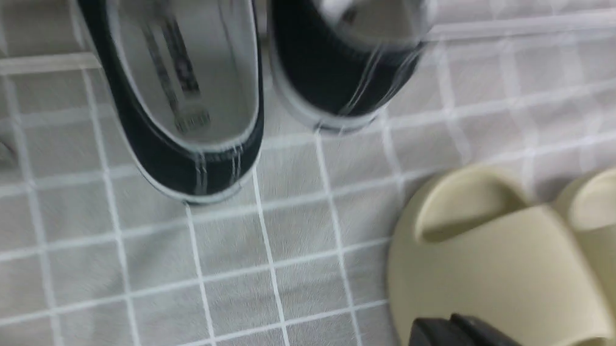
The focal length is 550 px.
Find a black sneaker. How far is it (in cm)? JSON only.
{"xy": [346, 46], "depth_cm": 25.6}
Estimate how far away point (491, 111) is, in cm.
42.6
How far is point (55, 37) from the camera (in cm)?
39.2
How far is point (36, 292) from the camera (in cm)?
37.5
